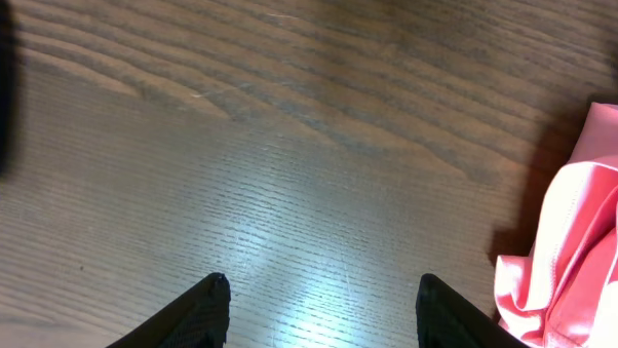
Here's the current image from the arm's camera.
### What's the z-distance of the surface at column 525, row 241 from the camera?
The surface at column 525, row 241 sits about 22.2 centimetres away.

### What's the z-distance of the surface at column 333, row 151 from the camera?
The surface at column 333, row 151 sits about 21.8 centimetres away.

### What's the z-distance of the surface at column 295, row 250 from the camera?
The surface at column 295, row 250 sits about 23.2 centimetres away.

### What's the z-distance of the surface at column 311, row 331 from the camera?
The surface at column 311, row 331 sits about 24.4 centimetres away.

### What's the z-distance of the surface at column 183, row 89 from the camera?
The surface at column 183, row 89 sits about 21.5 centimetres away.

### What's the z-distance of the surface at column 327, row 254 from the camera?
The surface at column 327, row 254 sits about 23.1 centimetres away.

